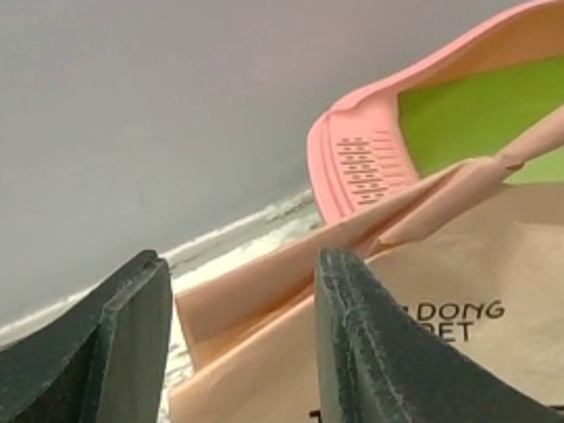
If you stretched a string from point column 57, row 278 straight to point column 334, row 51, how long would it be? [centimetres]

30.2

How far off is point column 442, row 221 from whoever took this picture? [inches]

10.4

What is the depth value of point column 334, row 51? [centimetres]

70.5

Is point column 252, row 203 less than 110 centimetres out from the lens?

yes

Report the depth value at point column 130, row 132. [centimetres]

64.2

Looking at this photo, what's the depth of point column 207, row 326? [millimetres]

249

